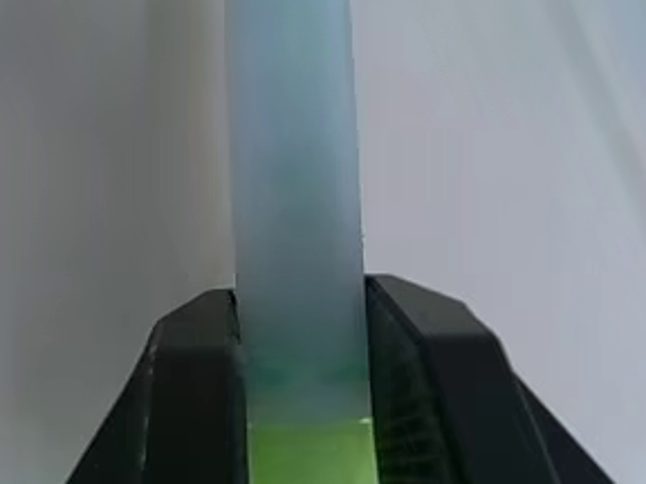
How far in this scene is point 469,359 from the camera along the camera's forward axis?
2.93 inches

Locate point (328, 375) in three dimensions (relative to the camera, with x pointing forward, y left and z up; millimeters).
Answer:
(89, 0, -13)

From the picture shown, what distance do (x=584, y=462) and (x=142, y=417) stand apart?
0.034 metres

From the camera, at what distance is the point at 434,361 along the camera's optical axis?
0.074 meters

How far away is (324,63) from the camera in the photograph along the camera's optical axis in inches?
3.71

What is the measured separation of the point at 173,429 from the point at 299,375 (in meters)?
0.023

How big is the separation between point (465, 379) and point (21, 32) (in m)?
0.075

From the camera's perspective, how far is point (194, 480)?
2.51 inches

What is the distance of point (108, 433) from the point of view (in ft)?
0.222

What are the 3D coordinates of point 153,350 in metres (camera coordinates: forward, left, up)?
(0.076, 0.015, -0.009)

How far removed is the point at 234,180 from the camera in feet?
0.305

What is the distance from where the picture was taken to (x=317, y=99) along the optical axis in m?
0.094

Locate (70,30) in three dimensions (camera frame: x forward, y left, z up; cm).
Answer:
(11.7, 3.4, 2.9)

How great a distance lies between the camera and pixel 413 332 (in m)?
0.078

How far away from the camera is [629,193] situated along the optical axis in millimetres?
219
